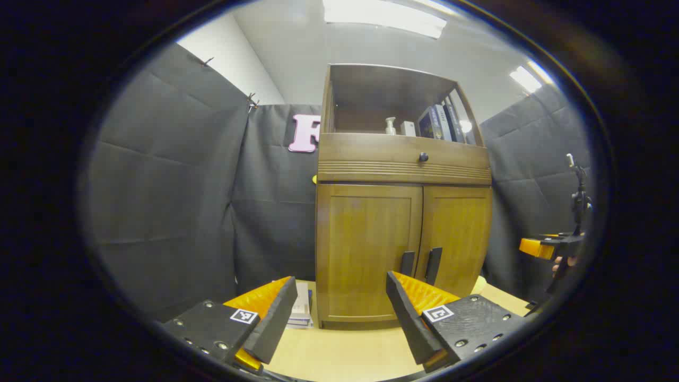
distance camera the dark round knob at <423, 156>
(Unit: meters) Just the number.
0.450
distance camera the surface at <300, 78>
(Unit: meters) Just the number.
1.747
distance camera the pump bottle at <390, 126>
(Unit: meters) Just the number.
0.598
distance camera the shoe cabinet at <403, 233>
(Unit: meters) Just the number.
0.460
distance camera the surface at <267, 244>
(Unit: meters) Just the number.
0.940
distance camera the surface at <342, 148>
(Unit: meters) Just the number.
0.486
